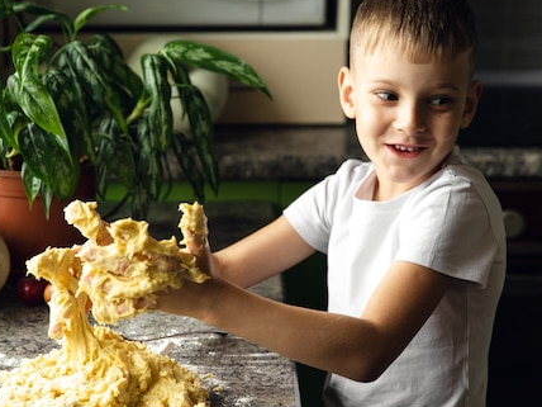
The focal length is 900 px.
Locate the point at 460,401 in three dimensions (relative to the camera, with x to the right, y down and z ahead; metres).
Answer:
(0.25, 0.26, 1.17)

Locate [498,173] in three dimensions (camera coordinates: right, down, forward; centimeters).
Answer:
(45, -6, 178)

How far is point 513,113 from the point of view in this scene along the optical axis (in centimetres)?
214

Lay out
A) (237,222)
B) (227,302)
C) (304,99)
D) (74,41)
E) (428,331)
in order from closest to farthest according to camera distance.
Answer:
(227,302) → (428,331) → (74,41) → (237,222) → (304,99)

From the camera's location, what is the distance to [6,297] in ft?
4.36

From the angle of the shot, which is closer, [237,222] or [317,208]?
[317,208]

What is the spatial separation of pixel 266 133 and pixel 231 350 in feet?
3.18

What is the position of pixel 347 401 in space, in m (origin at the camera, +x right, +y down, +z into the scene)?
(0.10, 0.27, 1.24)

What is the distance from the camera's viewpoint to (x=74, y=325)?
3.36 feet

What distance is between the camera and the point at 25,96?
3.86ft

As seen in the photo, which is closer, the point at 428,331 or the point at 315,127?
the point at 428,331

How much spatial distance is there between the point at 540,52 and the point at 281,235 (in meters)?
1.38

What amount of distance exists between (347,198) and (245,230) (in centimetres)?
37

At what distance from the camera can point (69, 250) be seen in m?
1.04

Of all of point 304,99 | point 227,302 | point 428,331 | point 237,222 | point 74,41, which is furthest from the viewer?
point 304,99

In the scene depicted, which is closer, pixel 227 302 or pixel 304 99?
pixel 227 302

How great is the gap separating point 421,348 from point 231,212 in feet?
2.15

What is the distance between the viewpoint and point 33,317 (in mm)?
1254

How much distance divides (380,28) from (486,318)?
0.41 m

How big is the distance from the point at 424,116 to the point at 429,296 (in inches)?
8.6

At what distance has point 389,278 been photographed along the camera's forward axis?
3.52 feet

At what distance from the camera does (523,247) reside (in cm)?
181

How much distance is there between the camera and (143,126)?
4.43 ft
